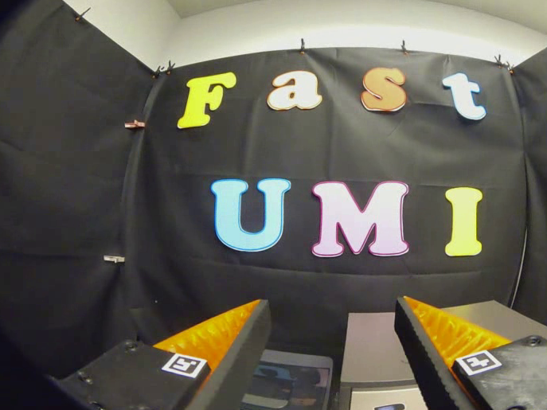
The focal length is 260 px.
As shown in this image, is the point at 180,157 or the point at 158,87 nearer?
the point at 180,157

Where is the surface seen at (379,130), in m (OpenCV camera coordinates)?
(0.422, -0.355, 0.962)

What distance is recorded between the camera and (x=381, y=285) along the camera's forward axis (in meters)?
0.858

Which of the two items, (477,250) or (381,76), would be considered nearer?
(477,250)

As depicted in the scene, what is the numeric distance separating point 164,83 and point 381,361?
169.7cm

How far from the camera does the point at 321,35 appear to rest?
1180mm

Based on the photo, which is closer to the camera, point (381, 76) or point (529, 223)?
point (529, 223)

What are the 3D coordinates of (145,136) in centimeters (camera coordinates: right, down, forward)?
(-71.4, -39.8, 124.7)

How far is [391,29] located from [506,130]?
965 millimetres

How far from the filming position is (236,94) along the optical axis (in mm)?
1153

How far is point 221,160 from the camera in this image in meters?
1.097

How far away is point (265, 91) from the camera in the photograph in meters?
1.115

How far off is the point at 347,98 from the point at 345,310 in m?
1.006

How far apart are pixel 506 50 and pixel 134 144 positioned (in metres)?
2.387

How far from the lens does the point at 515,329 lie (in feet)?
0.877

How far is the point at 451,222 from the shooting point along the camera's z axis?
2.689 feet

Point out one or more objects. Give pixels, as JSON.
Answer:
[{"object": "small grey washing machine", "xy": [285, 398]}]

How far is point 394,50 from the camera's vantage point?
100.8 centimetres
